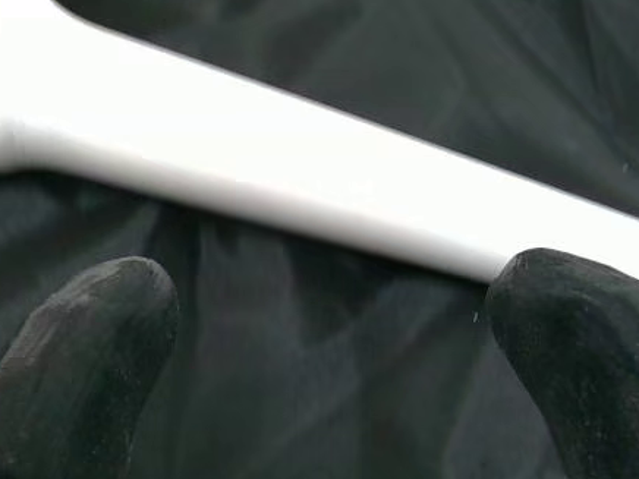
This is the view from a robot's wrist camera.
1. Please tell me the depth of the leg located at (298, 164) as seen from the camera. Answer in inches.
roughly 6.0 inches
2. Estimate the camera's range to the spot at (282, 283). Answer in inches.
roughly 6.5 inches
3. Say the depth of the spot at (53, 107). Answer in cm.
roughly 12.5 centimetres
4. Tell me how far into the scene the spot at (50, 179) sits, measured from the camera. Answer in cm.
roughly 15.1 centimetres
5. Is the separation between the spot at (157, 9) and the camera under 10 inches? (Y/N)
Y
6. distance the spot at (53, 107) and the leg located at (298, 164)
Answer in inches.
roughly 2.3 inches
